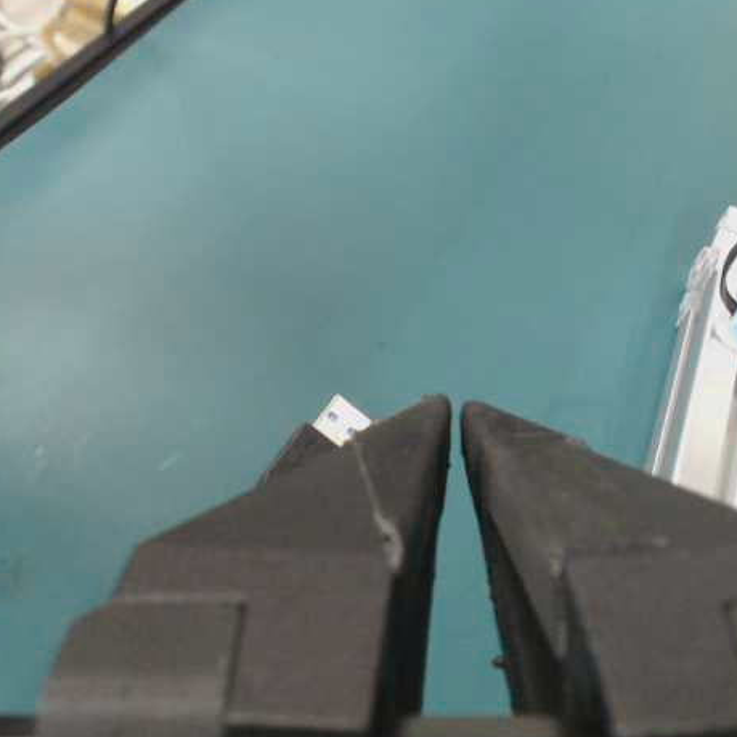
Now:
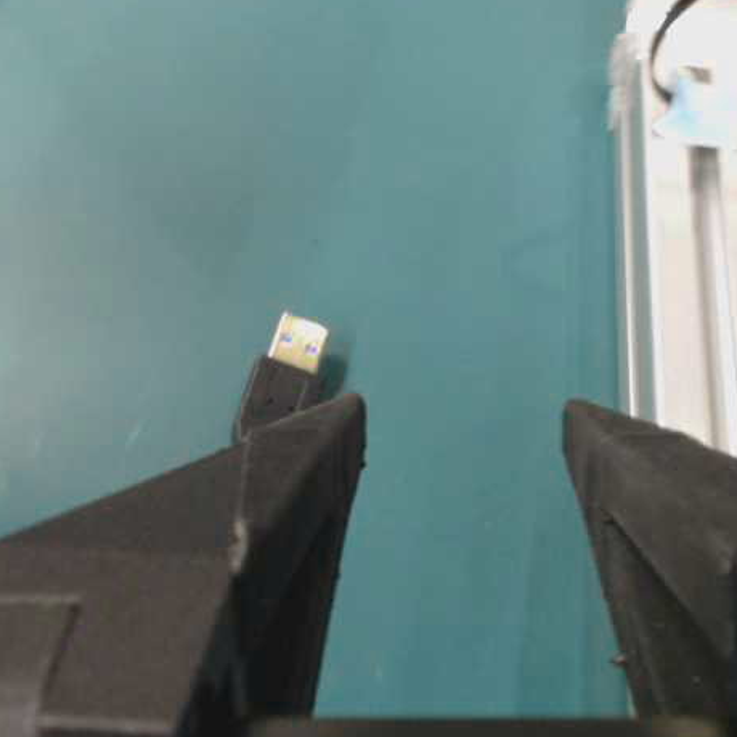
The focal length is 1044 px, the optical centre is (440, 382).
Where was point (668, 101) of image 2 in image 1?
[733, 311]
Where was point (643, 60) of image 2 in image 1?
[718, 270]
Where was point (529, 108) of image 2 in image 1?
[607, 289]
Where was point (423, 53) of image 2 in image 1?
[526, 218]
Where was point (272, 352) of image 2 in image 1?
[316, 424]
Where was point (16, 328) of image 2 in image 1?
[99, 340]
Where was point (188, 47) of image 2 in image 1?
[324, 156]
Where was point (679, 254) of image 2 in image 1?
[709, 444]
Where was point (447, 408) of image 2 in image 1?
[458, 524]
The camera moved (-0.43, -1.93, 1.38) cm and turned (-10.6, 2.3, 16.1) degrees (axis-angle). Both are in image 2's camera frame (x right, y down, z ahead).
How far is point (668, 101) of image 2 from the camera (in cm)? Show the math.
Match in image 1: (733, 311)
Lens distortion: small
Corrected for the turn = (733, 311) rotated by (10.6, -2.3, -16.1) degrees = (639, 40)
Shift in y = 40 - 101 = -61 px
Pixels from centre = 40 - 382 = -342 px
Depth = (focal length × move down - pixels from centre × move ahead) / shift = (1044 × (-1.93) - (-342) × 1.38) / (-61) = (-2014.92 - (-471.96)) / (-61) = -1542.96 / (-61) = 25.3 cm
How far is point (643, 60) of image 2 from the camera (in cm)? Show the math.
Match in image 1: (718, 270)
Lens distortion: small
Corrected for the turn = (718, 270) rotated by (10.6, -2.3, -16.1) degrees = (614, 2)
Shift in y = 2 - 60 = -58 px
Pixels from centre = 2 - 382 = -380 px
Depth = (focal length × move down - pixels from centre × move ahead) / shift = (1044 × (-1.93) - (-380) × 1.38) / (-58) = (-2014.92 - (-524.4)) / (-58) = -1490.52 / (-58) = 25.7 cm
